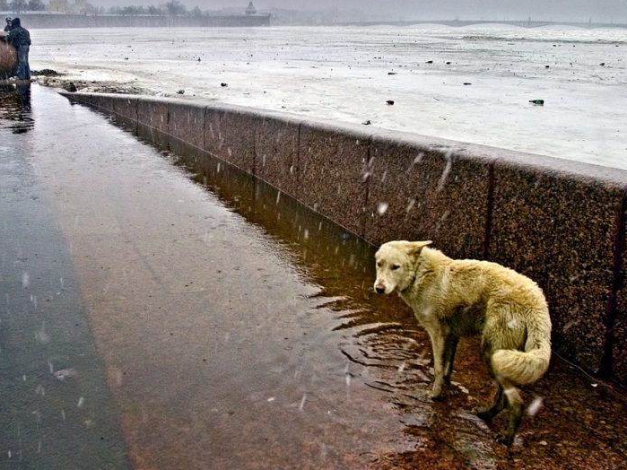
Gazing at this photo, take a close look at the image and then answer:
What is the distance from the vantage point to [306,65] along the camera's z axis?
111 feet

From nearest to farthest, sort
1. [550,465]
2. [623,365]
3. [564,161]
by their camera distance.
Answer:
[550,465] < [623,365] < [564,161]

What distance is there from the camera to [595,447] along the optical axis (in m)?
3.24

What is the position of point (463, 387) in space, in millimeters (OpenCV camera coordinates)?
(844, 864, 3806)

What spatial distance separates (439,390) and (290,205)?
4454mm

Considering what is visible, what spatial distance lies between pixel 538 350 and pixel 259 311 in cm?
216

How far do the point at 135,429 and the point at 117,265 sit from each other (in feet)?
8.35

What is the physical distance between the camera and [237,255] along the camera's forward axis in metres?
6.00

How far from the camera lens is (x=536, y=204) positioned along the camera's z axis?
4.33 m

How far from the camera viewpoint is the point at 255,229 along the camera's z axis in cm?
685

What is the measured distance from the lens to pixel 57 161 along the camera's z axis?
32.0 feet

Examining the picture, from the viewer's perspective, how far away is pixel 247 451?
10.0 ft

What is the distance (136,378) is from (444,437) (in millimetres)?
1681

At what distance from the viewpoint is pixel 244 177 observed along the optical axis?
9.27m

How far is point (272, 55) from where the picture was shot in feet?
153

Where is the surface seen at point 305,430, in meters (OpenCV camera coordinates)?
(-0.04, 0.95, 3.26)

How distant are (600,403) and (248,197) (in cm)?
527

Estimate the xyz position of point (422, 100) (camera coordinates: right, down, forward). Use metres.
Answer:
(2.87, -3.55, 17.86)

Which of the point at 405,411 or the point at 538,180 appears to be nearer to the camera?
the point at 405,411

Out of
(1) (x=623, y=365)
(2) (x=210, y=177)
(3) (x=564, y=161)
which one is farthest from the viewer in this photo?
(2) (x=210, y=177)

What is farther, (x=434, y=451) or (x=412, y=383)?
(x=412, y=383)

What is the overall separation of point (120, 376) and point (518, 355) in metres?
2.11

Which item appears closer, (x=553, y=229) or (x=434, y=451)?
(x=434, y=451)
